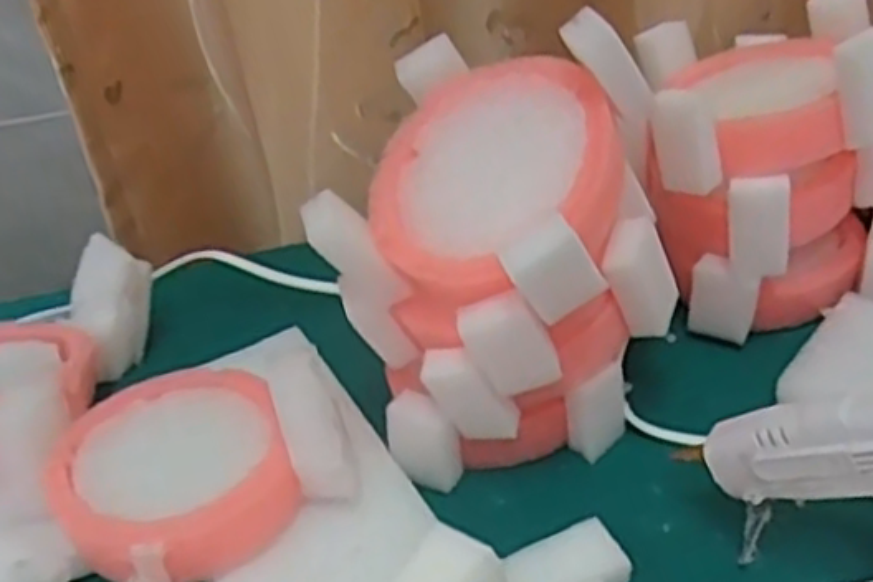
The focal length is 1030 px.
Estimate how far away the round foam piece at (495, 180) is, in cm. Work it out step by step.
Edges: (373, 180), (623, 180)
True span ~ 9.9 cm
Span in pixels = 623 - 373 = 250 px
Distance from the camera = focal length * true span / span in pixels = 1030 * 9.9 / 250 = 40.8 cm
